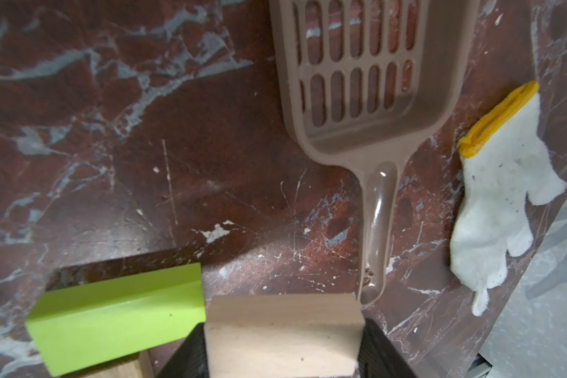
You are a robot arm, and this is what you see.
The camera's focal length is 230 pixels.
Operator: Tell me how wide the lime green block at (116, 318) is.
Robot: roughly 3.3 centimetres
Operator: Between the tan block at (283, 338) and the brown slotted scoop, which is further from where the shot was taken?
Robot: the brown slotted scoop
